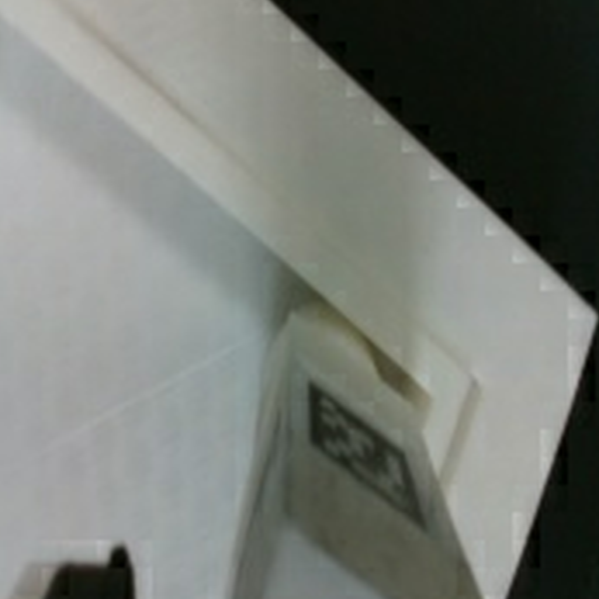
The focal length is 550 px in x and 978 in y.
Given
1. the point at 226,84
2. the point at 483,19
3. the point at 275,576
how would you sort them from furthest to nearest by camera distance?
1. the point at 483,19
2. the point at 226,84
3. the point at 275,576

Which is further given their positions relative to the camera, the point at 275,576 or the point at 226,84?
the point at 226,84

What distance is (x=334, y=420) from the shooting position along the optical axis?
0.097m

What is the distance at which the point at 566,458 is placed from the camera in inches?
6.16

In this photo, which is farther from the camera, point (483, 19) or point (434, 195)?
point (483, 19)

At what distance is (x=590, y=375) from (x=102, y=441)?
138 mm

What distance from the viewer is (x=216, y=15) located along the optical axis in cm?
11.7

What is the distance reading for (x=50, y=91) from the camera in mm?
145

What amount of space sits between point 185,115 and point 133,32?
14mm

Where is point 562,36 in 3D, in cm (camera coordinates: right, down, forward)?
(7.0, -4.0, 14.5)

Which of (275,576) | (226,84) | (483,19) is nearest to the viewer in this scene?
(275,576)

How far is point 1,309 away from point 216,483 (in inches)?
2.47

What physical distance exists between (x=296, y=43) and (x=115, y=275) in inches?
2.52

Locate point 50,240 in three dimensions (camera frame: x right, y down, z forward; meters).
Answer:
(-0.066, -0.009, 0.149)

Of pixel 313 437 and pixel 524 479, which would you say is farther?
pixel 524 479

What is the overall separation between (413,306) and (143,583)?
90 mm

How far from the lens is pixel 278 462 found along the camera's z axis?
7.7 centimetres

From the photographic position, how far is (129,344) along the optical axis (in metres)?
0.151

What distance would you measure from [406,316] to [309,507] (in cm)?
6.0

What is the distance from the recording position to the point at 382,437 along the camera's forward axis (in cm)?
10.4

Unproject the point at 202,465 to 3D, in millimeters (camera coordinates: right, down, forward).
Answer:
(-27, 26, 155)

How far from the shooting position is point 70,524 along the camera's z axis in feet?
0.513

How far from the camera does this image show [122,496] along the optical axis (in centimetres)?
15.6
